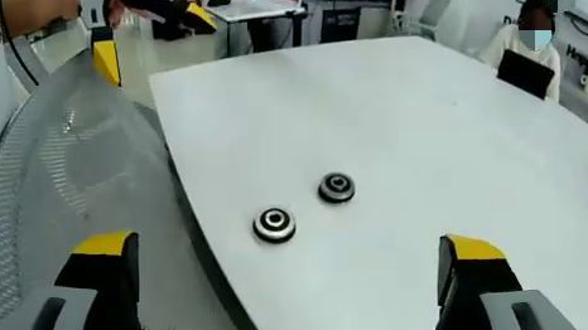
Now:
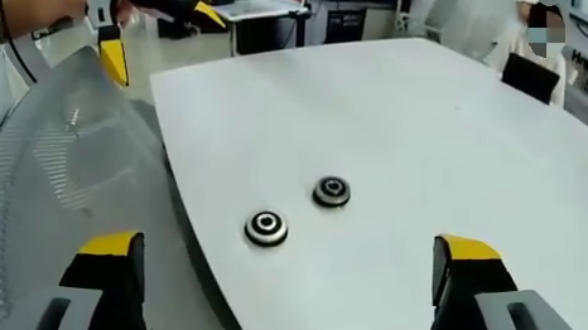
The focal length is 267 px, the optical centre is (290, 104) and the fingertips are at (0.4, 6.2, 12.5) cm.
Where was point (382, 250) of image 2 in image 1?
[387, 243]
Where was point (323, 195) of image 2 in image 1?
[328, 191]
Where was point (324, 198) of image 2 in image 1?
[330, 194]
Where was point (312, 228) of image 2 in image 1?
[318, 224]
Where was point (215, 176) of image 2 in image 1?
[219, 175]
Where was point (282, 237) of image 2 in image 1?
[290, 233]
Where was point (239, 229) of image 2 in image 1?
[247, 226]
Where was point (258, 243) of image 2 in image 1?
[266, 240]
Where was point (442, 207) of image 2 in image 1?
[443, 201]
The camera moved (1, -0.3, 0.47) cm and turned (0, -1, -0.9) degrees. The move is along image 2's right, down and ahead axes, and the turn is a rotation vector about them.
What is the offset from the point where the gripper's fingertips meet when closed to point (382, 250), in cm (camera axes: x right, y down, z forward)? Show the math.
In image 1: (387, 243)
Lens distortion: too large to triangulate
Depth by eye ≈ 24.3 cm
Right of the camera ≈ 9.9 cm
Down from the camera ≈ 15.6 cm
From the fingertips = (right, down, depth) - fingertips = (9.9, 15.6, 24.3) - (0.4, 6.2, 12.5) = (9.5, 9.4, 11.8) cm
Would closing now pinch that exact spot? no
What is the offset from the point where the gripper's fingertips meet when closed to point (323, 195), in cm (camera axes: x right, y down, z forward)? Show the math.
In image 1: (328, 191)
Lens distortion: small
With the camera's turn undone = (328, 191) rotated by (0, 1, 0.9) degrees = (331, 192)
Disparity in x = 331 - 323 = 8 px, too small to triangulate
Depth by eye ≈ 28.8 cm
Right of the camera ≈ 3.8 cm
Down from the camera ≈ 10.4 cm
From the fingertips = (right, down, depth) - fingertips = (3.8, 10.4, 28.8) - (0.4, 6.2, 12.5) = (3.4, 4.2, 16.3) cm
Would closing now pinch that exact spot? no
